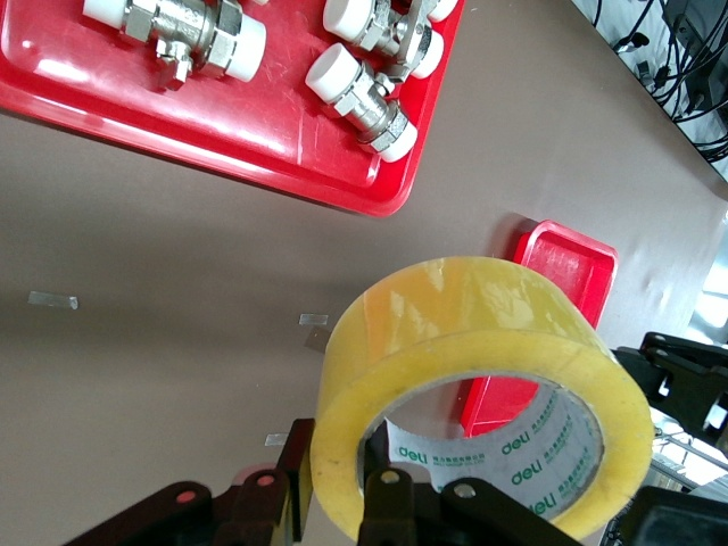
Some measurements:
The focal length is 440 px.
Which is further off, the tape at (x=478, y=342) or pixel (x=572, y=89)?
Pixel (x=572, y=89)

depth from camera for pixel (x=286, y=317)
42.3cm

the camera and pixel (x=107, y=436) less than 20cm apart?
No

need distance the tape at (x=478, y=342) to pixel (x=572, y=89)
58.8cm

